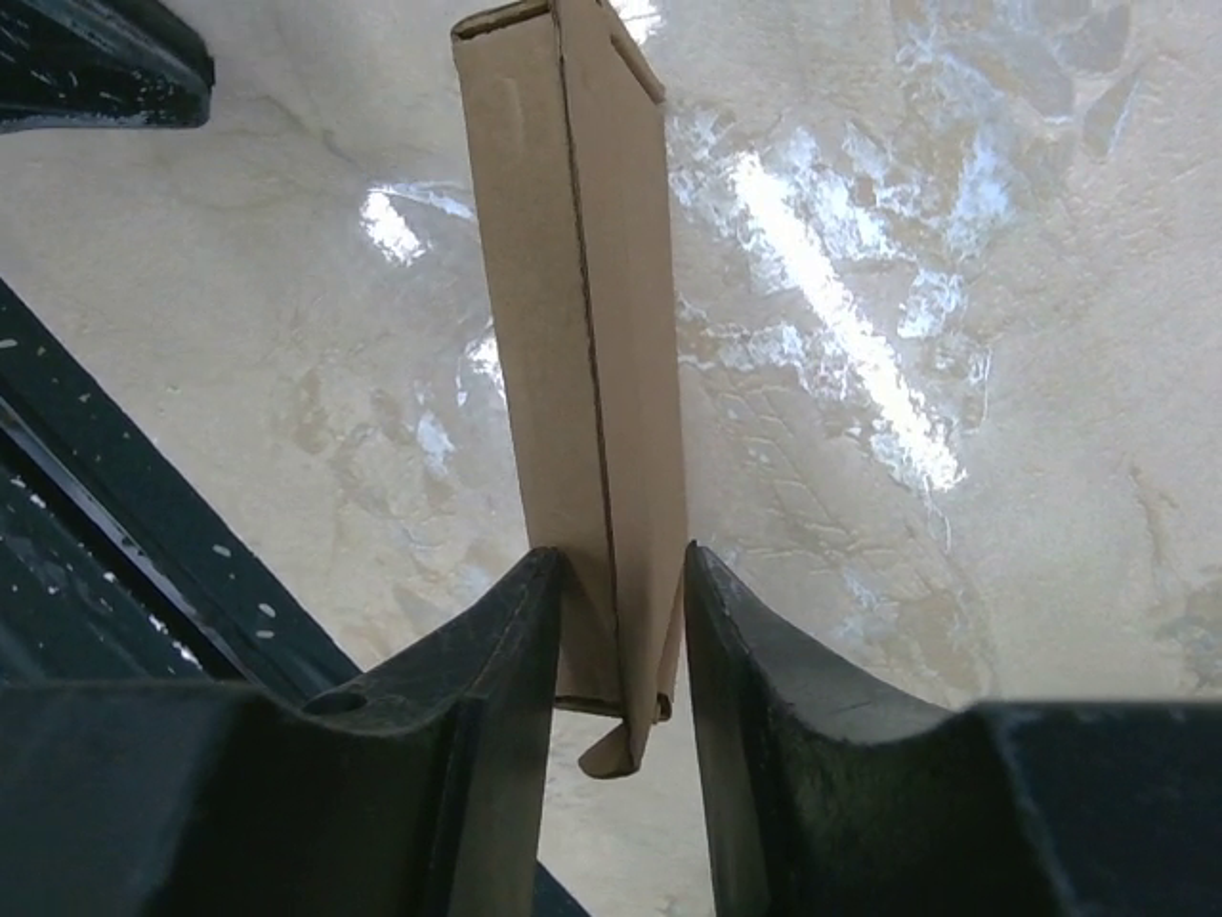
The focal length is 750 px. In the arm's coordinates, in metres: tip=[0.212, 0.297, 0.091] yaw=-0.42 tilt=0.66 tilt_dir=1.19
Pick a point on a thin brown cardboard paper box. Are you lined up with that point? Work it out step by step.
Thin brown cardboard paper box: at (562, 94)
Going straight down, the gripper lands at: (619, 560)
Error right in the picture ≈ -0.008 m
Error up in the picture ≈ 0.083 m
Picture right, in the arm's axes = (cos(yaw), sin(yaw)) = (cos(-0.42), sin(-0.42)) = (0.913, -0.408)
Picture up, in the arm's axes = (-sin(yaw), cos(yaw)) = (0.408, 0.913)
Move = error right × picture right + error up × picture up = -0.008 × (0.913, -0.408) + 0.083 × (0.408, 0.913) = (0.027, 0.079) m
Goal = tip + move = (0.212, 0.297) + (0.027, 0.079) = (0.239, 0.376) m
Length of the move = √(0.027² + 0.079²) = 0.083 m
Lined up (within 0.02 m)? 0.083 ≥ 0.02, so no
